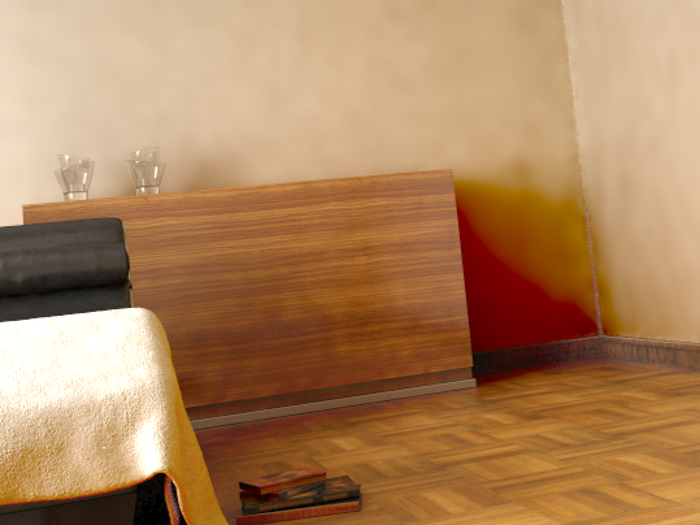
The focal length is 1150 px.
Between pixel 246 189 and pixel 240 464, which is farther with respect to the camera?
pixel 246 189

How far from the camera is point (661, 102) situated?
4.53 metres

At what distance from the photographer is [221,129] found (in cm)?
498

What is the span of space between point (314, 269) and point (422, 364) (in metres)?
0.58

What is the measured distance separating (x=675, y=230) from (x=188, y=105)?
2110 mm

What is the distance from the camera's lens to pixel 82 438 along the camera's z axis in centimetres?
235

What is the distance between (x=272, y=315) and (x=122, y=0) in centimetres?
151

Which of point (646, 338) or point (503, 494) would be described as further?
point (646, 338)

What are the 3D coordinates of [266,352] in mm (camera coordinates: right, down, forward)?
(-315, 341, 4558)

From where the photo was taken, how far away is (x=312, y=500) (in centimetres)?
275

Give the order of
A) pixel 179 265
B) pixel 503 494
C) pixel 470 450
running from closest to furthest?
1. pixel 503 494
2. pixel 470 450
3. pixel 179 265

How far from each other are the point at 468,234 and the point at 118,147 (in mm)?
1573

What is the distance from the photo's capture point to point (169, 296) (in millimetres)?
4479

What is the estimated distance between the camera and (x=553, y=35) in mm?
5328

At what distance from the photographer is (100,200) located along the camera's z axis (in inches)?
174

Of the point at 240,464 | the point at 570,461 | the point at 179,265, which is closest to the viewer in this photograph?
the point at 570,461

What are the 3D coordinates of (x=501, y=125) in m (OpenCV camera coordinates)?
(0.70, -0.63, 5.26)

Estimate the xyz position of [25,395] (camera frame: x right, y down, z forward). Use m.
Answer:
(-0.64, 0.26, 2.39)

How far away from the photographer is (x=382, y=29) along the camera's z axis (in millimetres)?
5141

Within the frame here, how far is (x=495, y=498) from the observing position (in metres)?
2.67

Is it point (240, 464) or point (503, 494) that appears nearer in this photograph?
point (503, 494)

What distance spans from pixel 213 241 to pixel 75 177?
575mm

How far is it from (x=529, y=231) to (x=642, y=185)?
0.67m
